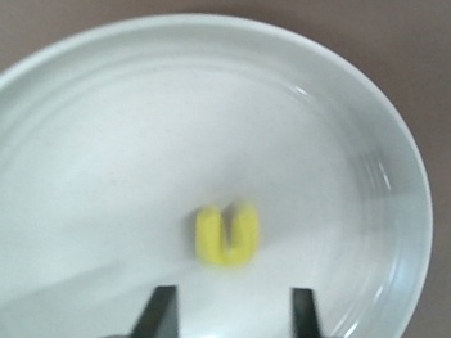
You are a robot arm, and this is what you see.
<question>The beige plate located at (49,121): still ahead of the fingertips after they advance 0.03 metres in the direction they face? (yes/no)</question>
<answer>no</answer>
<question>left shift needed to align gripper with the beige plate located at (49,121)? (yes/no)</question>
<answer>yes</answer>
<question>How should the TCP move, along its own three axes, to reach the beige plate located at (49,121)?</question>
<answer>0.064 metres to the left, then 0.064 metres up, then 0.014 metres forward</answer>
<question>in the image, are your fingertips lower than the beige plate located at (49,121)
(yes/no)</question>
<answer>yes</answer>
